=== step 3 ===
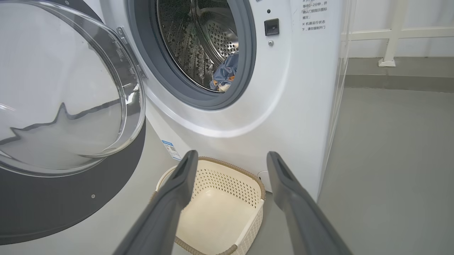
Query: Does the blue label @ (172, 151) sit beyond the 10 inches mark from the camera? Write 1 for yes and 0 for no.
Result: 1
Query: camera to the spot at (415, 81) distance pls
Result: around 28.4 inches
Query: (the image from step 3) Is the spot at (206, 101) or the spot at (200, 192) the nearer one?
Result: the spot at (206, 101)
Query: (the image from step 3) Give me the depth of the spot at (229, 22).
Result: around 24.4 inches
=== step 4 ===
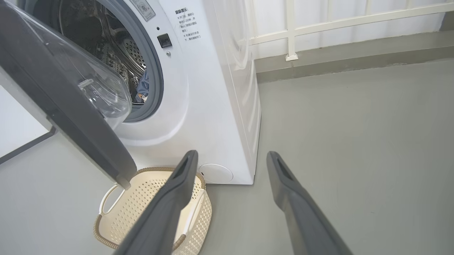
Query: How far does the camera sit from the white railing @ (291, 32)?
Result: around 37.2 inches
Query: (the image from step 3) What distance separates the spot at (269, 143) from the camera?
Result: around 15.6 inches
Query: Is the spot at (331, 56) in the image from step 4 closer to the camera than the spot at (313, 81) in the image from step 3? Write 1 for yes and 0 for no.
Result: 0
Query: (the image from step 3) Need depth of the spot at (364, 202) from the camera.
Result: around 17.6 inches
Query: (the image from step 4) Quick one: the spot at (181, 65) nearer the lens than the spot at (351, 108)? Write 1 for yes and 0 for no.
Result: 1
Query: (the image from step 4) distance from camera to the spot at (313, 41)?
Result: around 40.6 inches
